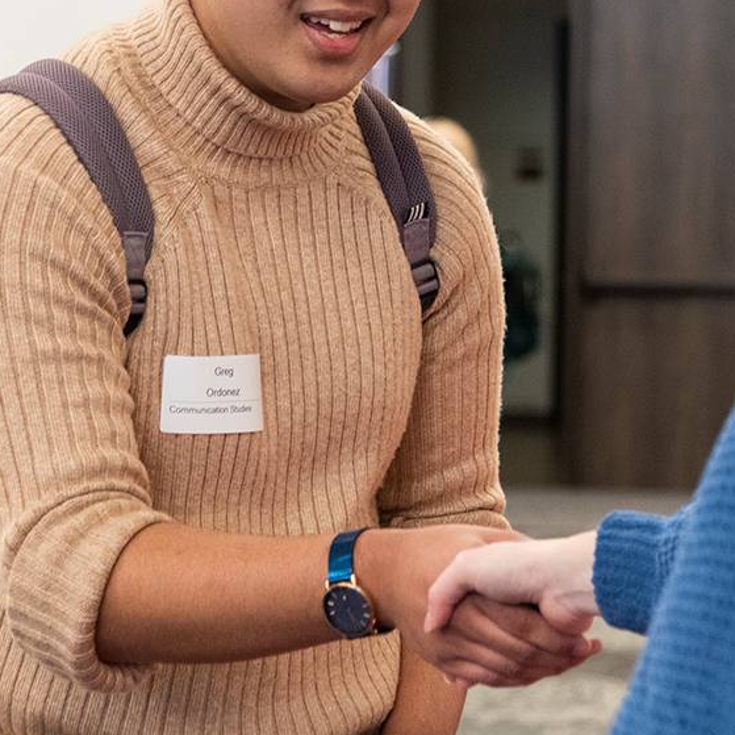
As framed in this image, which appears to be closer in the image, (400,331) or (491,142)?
(400,331)

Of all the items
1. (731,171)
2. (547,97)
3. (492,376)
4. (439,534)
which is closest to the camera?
(439,534)

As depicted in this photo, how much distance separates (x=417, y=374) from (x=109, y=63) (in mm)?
403

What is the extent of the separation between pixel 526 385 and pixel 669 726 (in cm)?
1314

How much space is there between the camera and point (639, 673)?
45.1 inches

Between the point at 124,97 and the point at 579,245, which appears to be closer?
the point at 124,97

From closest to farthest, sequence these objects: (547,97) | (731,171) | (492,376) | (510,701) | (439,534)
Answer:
1. (439,534)
2. (492,376)
3. (510,701)
4. (731,171)
5. (547,97)

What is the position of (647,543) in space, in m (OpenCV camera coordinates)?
(0.20, 0.13, 1.42)

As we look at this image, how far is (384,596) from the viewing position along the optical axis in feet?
4.99

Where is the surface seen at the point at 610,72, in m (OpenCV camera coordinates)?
(1.21, -1.46, 9.54)

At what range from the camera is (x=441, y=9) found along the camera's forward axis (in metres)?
13.7

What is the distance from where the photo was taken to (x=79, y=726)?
1606 millimetres

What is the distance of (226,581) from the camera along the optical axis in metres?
1.49

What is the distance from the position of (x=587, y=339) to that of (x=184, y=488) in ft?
26.7

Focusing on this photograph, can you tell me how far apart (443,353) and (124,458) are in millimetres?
405

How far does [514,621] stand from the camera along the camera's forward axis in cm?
157

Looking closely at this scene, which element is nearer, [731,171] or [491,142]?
[731,171]

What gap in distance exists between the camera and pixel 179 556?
1.48 m

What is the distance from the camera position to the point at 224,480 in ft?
5.41

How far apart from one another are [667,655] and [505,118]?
1284 centimetres

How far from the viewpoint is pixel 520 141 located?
1377cm

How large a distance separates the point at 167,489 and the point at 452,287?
349mm

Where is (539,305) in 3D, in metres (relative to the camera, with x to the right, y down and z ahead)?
(1.26, -0.45, 14.22)
